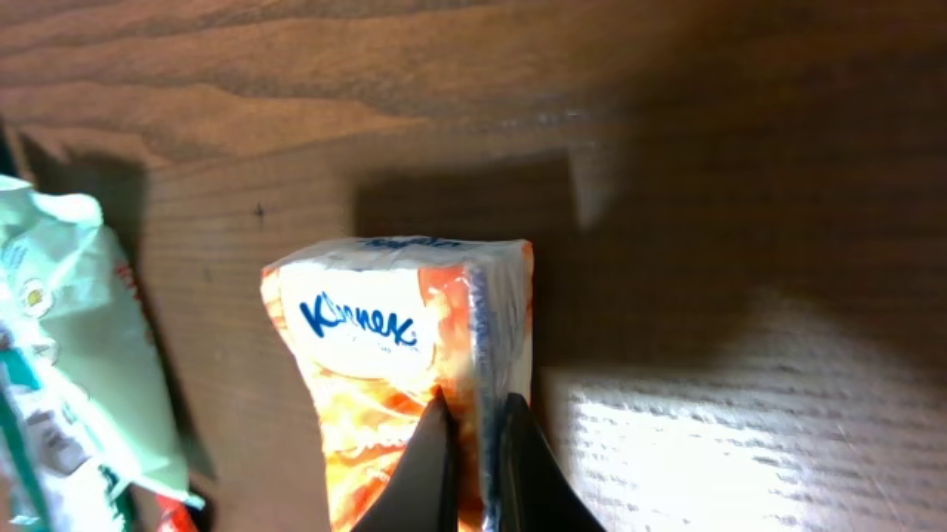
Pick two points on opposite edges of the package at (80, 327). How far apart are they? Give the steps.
True span ≈ 11.1 cm
Opposite edges: (36, 192), (131, 480)
Span in pixels = √((131 - 36)² + (480 - 192)²) = 303 px
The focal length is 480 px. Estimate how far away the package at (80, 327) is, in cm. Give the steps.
Depth = focal length × true span / span in pixels = 480 × 11.1 / 303 = 17.6 cm
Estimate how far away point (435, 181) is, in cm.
10.5
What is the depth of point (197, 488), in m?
0.205
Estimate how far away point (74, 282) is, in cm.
15.3
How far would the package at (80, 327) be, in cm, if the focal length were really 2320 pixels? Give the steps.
Depth = focal length × true span / span in pixels = 2320 × 11.1 / 303 = 85.0 cm
